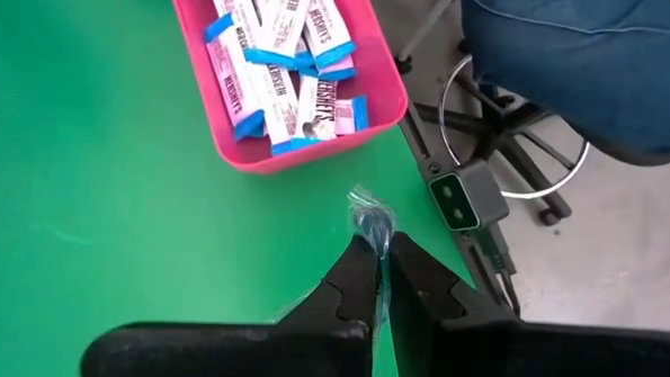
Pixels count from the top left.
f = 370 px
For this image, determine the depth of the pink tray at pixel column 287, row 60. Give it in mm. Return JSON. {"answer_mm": 277}
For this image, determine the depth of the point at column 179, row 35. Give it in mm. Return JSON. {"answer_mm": 299}
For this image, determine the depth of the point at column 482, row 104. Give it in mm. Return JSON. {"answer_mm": 1123}
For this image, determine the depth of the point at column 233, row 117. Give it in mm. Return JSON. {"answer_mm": 280}
